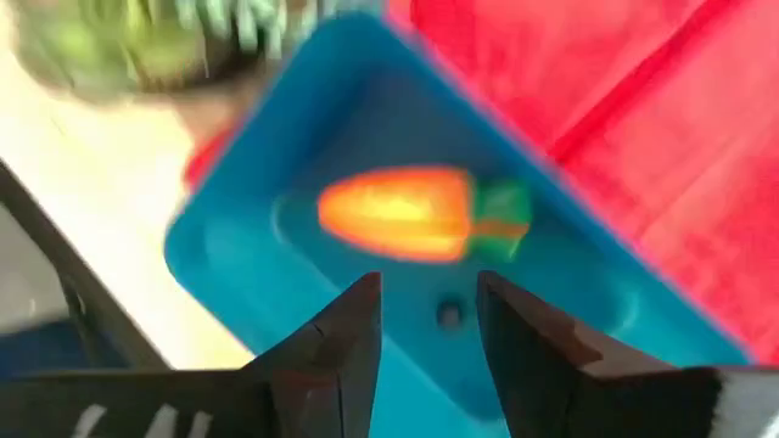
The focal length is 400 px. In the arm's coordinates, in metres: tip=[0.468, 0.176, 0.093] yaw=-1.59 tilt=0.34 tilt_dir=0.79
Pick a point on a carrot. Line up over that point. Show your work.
Carrot: pixel (402, 213)
Going straight down, the gripper lands at: (455, 247)
Offset right in the image ≈ -0.021 m
Offset up in the image ≈ 0.015 m
Image right, in the arm's axes = (cos(yaw), sin(yaw)) = (cos(-1.59), sin(-1.59)) = (-0.019, -1.000)
Image up, in the arm's axes = (-sin(yaw), cos(yaw)) = (1.000, -0.019)
Move = offset right * image right + offset up * image up = -0.021 * (-0.019, -1.000) + 0.015 * (1.000, -0.019) = (0.015, 0.021) m
Goal = tip + move = (0.468, 0.176) + (0.015, 0.021) = (0.483, 0.197) m
Length of the move = sqrt(0.015^2 + 0.021^2) = 0.026 m
Lined up to begin with (within 0.02 m)? 0.026 >= 0.02, so no
